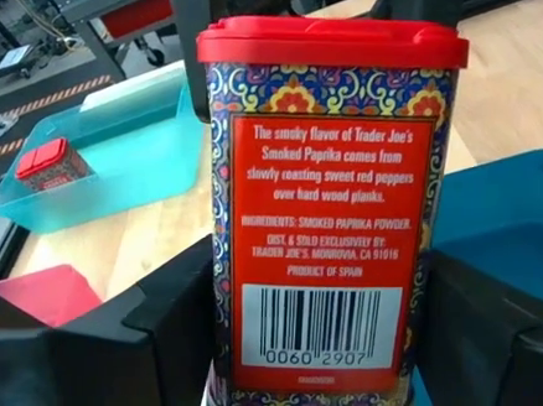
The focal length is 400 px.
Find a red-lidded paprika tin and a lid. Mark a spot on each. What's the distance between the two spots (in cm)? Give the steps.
Red-lidded paprika tin: pixel (332, 89), depth ≈ 6.6 cm
Lid: pixel (249, 40), depth ≈ 6.5 cm
Difference in the image plane ≈ 1.6 cm
Depth difference = 6.6 − 6.5 = 0.1 cm
Total distance = √(difference in the image plane² + depth difference²) = √(1.6² + 0.1²) = 1.6 cm
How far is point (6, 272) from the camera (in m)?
0.48
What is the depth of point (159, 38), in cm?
303.9
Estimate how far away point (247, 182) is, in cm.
7.1
